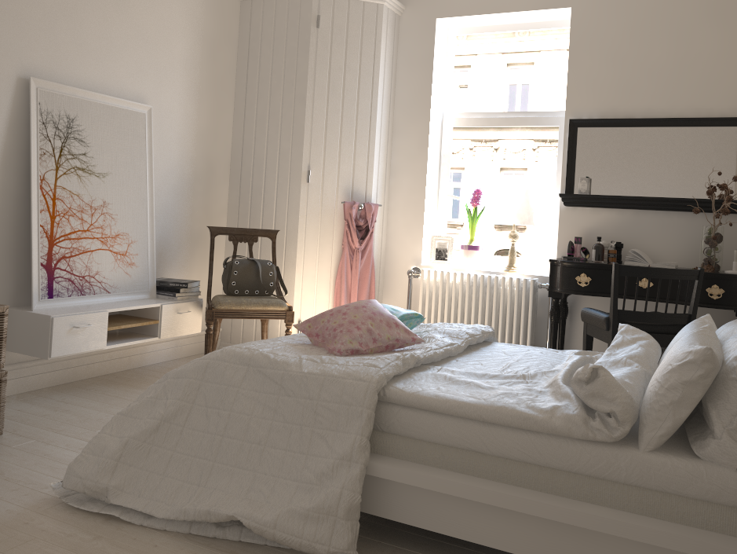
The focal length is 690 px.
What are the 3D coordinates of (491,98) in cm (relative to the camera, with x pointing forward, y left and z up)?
(501, -91, 131)

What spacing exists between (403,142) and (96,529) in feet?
11.5

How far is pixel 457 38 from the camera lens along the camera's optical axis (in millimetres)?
5097

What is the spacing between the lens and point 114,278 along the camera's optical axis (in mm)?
3892

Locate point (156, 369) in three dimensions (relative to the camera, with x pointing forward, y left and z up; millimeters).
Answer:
(4289, 1298, -563)

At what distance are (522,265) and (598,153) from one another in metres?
0.95

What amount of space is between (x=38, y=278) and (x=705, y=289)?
11.5 feet

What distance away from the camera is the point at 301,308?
4762mm

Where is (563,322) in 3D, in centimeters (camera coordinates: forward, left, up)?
(453, -125, -29)

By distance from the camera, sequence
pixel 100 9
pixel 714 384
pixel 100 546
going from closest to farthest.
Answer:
pixel 714 384 < pixel 100 546 < pixel 100 9

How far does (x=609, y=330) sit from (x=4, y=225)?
3050 mm

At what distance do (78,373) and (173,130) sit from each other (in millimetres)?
1589

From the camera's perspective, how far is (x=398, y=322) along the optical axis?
2.64m

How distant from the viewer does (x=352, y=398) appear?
2.14 m

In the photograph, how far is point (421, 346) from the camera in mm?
2656

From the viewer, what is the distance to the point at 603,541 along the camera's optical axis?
1.87 metres

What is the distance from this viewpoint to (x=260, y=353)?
2422 millimetres

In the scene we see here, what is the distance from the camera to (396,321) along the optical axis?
2.64 meters

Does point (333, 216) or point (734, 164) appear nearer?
point (734, 164)

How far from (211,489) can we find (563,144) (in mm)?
3290

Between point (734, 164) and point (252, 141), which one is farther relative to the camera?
point (252, 141)

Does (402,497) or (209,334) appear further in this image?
(209,334)

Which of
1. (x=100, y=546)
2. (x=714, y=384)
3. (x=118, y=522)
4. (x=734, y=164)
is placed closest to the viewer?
(x=714, y=384)
